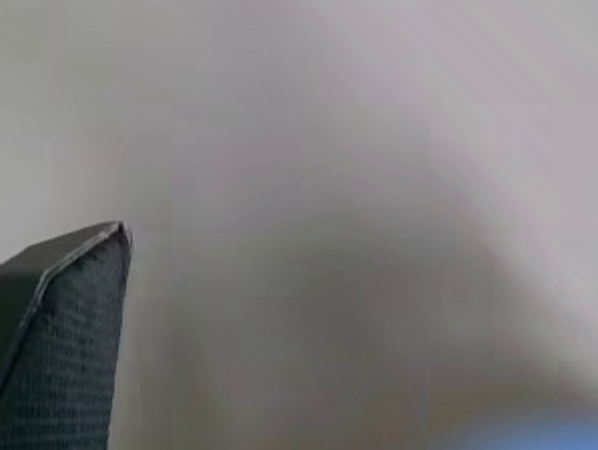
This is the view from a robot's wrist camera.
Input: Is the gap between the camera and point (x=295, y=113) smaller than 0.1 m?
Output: No.
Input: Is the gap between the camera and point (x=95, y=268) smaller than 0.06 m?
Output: No.
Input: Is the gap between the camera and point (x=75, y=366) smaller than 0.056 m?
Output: No.
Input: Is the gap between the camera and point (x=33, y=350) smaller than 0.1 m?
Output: Yes.
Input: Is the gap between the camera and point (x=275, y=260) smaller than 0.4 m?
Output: Yes.
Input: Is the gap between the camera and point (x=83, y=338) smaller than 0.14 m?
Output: Yes.
